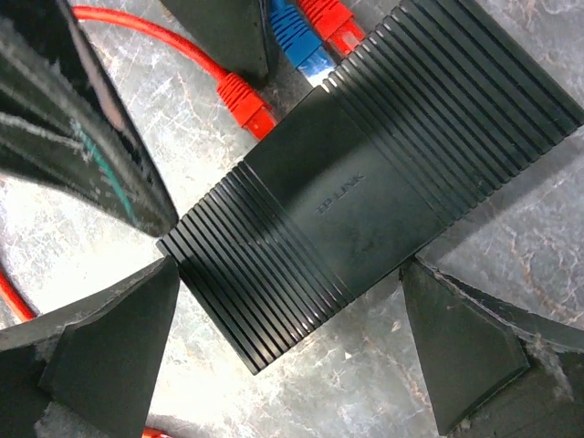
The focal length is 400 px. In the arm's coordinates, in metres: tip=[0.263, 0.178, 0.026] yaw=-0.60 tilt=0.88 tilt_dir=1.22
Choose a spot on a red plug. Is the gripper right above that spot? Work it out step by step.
Red plug: pixel (251, 111)
Going straight down, the gripper lands at: (289, 264)
Gap right in the image: about -0.019 m
Gap up in the image: about 0.060 m
Image right, in the arm's axes = (cos(yaw), sin(yaw)) = (cos(-0.60), sin(-0.60)) = (0.825, -0.565)
Image up, in the arm's axes = (-sin(yaw), cos(yaw)) = (0.565, 0.825)
Move = gap right * image right + gap up * image up = -0.019 * (0.825, -0.565) + 0.060 * (0.565, 0.825) = (0.018, 0.060) m
New position = tip + move = (0.263, 0.178) + (0.018, 0.060) = (0.281, 0.238) m
Length of the move = sqrt(0.018^2 + 0.060^2) = 0.063 m
Lined up (within 0.02 m)? 0.063 >= 0.02, so no
